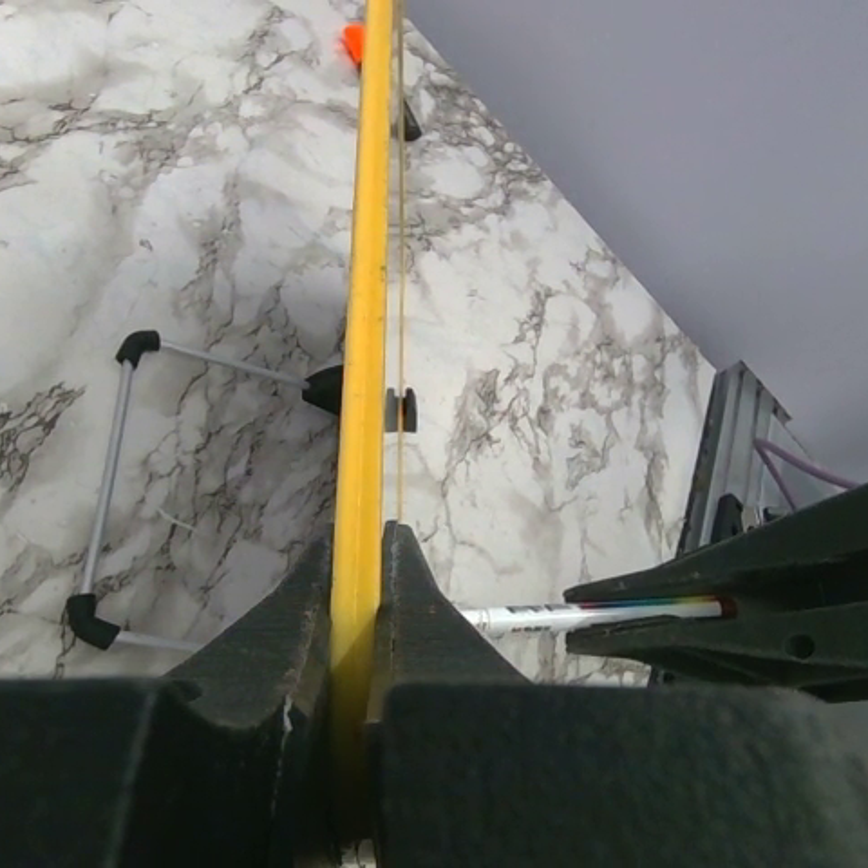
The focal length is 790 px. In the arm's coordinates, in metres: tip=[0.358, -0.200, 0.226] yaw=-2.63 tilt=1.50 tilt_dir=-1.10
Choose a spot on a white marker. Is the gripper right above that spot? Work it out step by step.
White marker: at (557, 615)
Going straight down, the gripper lands at: (59, 760)
Gap right in the image ~ 0.135 m
Gap up in the image ~ 0.045 m
Image right, in the arm's axes = (cos(yaw), sin(yaw)) = (cos(-2.63), sin(-2.63)) = (-0.872, -0.490)
Image up, in the arm's axes = (-sin(yaw), cos(yaw)) = (0.490, -0.872)
Move = gap right * image right + gap up * image up = 0.135 * (-0.872, -0.490) + 0.045 * (0.490, -0.872) = (-0.096, -0.105) m
Goal = tip + move = (0.358, -0.200) + (-0.096, -0.105) = (0.262, -0.305) m
Length of the move = sqrt((-0.096)**2 + (-0.105)**2) = 0.142 m
Lined up (within 0.02 m)? 0.142 >= 0.02, so no
